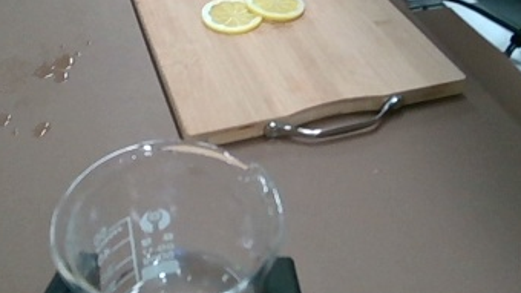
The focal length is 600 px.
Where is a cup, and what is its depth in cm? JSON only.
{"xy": [167, 230], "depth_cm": 17.2}
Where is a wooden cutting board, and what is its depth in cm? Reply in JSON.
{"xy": [351, 54], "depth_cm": 51.2}
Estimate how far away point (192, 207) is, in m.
0.170
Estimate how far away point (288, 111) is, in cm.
45.4
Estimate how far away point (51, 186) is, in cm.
41.8
